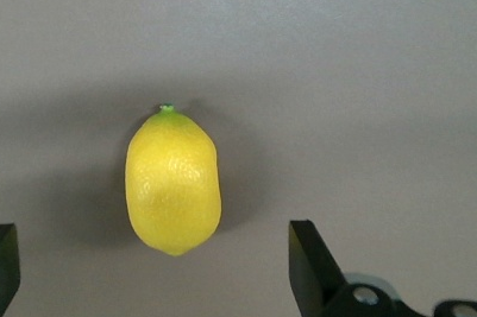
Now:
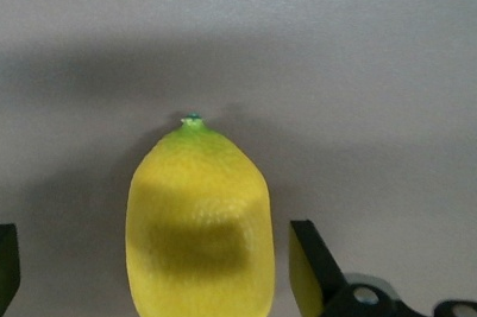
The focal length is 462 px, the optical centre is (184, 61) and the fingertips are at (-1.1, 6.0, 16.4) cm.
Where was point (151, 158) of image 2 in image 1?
[140, 131]
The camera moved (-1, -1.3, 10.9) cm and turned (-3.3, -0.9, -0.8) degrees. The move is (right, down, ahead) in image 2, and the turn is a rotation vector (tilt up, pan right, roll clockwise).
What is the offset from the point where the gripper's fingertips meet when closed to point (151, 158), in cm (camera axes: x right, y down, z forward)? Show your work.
Same point in image 1: (140, 131)
Lens distortion: small
Without the rotation = (140, 131) rotated by (3.3, 0.9, 0.8) degrees = (147, 103)
Parallax in y = 103 - 158 = -55 px
Pixels from centre = 103 - 61 = 42 px
Depth = (focal length · move down - pixels from centre · move ahead) / parallax = (462 · (-1.3) - 42 · 10.9) / (-55) = (-600.6 - 457.8) / (-55) = -1058.4 / (-55) = 19.2 cm
Right of the camera = (x - centre x) · depth / focal length = (151 - 184) · 19.2 / 462 = -1.4 cm
Down from the camera = (y - centre y) · depth / focal length = (158 - 61) · 19.2 / 462 = 4.0 cm
Offset = (right, down, depth) - fingertips = (-1.4, 4.0, 19.2) - (-1.1, 6.0, 16.4) = (-0.3, -2.0, 2.8) cm
Between the fingers? no
